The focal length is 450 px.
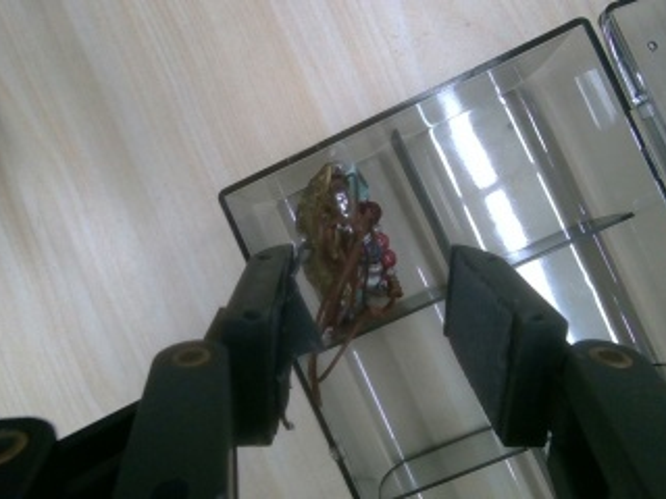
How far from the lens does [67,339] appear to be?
0.197 m

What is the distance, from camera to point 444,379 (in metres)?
0.183

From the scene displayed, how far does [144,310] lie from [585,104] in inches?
7.72

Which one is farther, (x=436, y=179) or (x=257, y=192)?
(x=436, y=179)

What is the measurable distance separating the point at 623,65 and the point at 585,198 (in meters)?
0.052

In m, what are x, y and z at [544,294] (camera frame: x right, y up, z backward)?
(0.083, -0.018, -0.177)

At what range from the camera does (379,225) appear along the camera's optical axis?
18.2 centimetres

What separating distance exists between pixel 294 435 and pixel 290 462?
0.012 metres

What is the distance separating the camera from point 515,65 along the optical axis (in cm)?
15.5

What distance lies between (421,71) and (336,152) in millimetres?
59

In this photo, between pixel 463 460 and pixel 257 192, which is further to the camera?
pixel 463 460

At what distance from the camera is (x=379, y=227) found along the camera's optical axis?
181 mm

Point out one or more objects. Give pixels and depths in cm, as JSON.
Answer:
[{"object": "box", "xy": [533, 188], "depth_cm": 17.6}]

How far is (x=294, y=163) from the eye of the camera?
0.139 metres

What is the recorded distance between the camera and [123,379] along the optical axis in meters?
0.196

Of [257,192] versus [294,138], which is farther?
[294,138]

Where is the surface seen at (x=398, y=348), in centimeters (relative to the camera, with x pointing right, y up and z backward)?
(2.7, -4.0, -18.4)

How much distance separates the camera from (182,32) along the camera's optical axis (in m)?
0.185
